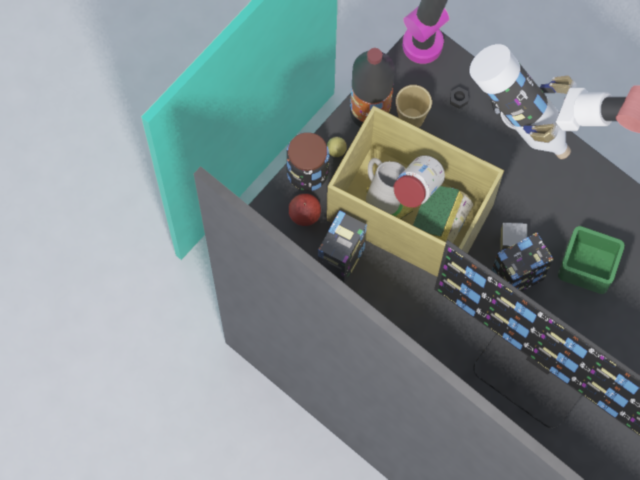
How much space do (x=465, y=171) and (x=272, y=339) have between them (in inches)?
27.65

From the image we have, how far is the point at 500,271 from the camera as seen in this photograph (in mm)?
3689

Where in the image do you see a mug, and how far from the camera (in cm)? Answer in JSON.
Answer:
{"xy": [384, 185], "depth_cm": 365.0}

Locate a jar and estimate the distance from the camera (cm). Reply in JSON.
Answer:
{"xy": [307, 161], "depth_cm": 372.0}

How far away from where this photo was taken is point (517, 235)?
12.344 feet

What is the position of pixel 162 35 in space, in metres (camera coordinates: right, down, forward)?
(-0.435, -0.565, 4.905)

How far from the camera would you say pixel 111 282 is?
469.1 centimetres

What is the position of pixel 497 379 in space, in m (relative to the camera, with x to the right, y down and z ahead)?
(0.371, 0.291, 3.710)

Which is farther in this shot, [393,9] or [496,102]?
[393,9]

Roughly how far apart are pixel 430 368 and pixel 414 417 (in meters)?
0.458

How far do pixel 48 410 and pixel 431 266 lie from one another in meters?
1.317

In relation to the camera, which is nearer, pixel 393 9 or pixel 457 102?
pixel 457 102

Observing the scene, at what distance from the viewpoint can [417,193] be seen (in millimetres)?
3579

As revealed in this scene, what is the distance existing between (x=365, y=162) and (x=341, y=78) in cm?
104.6

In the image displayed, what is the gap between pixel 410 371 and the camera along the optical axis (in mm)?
3409

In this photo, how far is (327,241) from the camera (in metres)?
3.633

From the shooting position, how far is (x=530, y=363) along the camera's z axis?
3.721m

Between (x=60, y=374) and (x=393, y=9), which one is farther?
(x=393, y=9)

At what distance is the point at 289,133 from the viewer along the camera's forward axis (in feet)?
15.579
